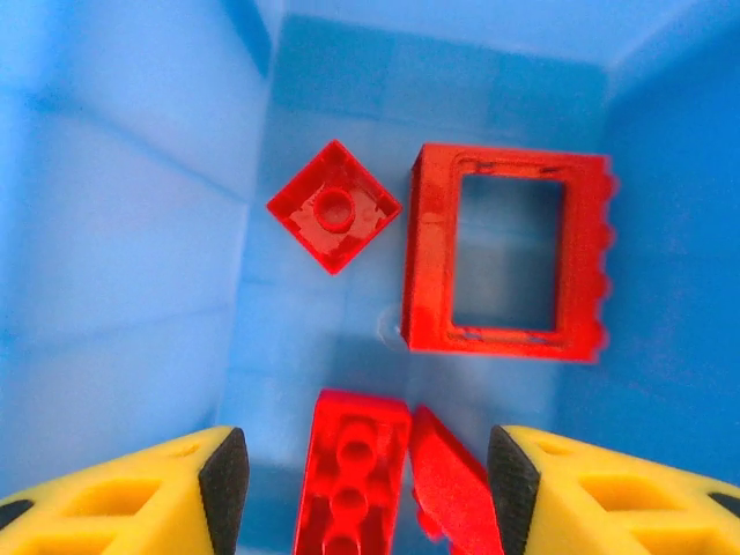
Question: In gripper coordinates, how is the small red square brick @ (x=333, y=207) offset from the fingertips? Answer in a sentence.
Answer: Go 11 millimetres to the left, 26 millimetres up and 81 millimetres forward.

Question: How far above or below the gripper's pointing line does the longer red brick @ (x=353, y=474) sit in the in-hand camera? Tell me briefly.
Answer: 51 millimetres down in the tool frame.

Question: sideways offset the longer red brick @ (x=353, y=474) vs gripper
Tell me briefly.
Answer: From here, 4 millimetres to the left.

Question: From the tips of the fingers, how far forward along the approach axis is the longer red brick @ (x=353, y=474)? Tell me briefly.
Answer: The longer red brick @ (x=353, y=474): 38 millimetres.

